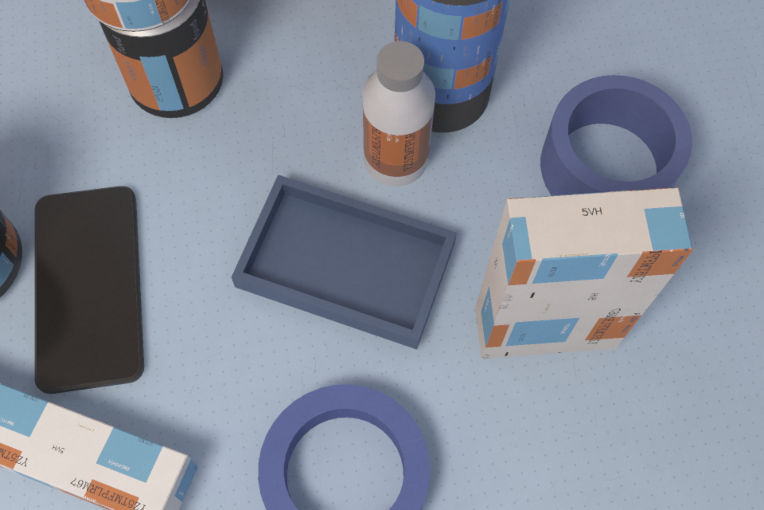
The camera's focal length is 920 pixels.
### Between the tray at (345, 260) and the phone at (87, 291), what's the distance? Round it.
0.18 metres.

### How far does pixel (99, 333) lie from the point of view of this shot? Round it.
0.63 metres.

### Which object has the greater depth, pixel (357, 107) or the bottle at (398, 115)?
Pixel (357, 107).

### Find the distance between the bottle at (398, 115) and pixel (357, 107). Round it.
0.12 metres.

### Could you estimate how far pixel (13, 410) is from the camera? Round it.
0.58 metres.

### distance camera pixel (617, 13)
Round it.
0.75 metres.

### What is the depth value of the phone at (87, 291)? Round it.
0.64 metres.

